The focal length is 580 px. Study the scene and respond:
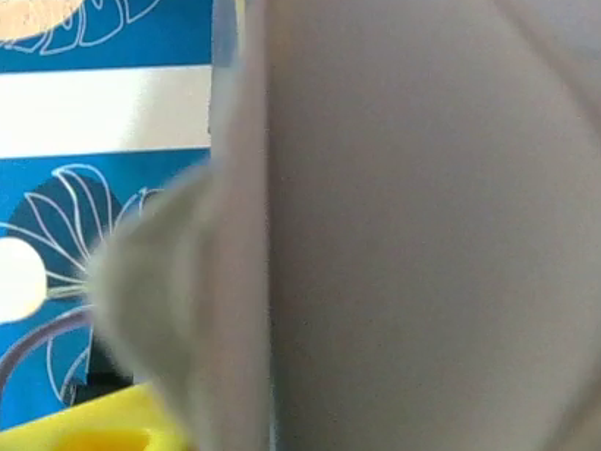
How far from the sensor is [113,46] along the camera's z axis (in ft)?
2.339

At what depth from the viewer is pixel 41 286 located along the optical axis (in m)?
0.695

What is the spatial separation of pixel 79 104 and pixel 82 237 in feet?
0.551

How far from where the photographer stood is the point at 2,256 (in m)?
0.690

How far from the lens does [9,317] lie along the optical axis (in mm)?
691

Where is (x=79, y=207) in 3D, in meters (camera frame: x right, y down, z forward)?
(-0.273, -0.023, 0.704)

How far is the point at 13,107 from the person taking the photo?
69.6cm

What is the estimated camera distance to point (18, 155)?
0.696 meters

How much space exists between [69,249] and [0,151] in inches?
5.87

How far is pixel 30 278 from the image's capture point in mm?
693

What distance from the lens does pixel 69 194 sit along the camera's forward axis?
27.67 inches

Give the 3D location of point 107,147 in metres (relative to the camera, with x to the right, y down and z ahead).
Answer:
(-0.243, -0.099, 0.713)

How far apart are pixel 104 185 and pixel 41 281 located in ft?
0.455

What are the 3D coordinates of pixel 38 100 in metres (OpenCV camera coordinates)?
(-0.328, -0.157, 0.701)

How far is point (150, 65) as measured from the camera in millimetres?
719
